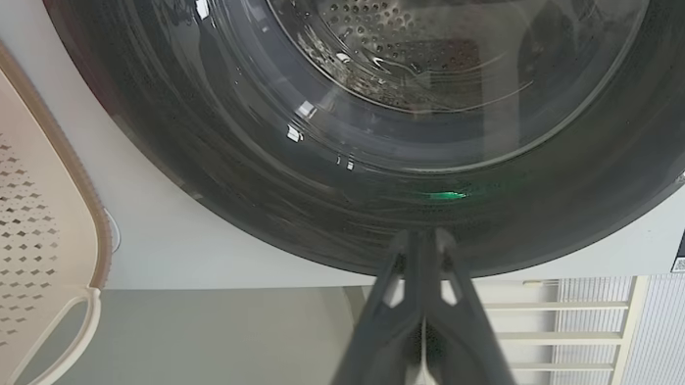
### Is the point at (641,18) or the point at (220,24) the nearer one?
The point at (641,18).

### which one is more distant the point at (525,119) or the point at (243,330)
The point at (243,330).

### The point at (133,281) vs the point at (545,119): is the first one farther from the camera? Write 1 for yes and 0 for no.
1

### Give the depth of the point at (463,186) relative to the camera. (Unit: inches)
17.0 in.

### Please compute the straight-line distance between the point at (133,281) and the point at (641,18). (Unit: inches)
21.8 in.

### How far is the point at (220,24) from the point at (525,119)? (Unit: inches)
10.4 in.

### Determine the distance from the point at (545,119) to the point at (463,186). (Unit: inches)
3.7 in.

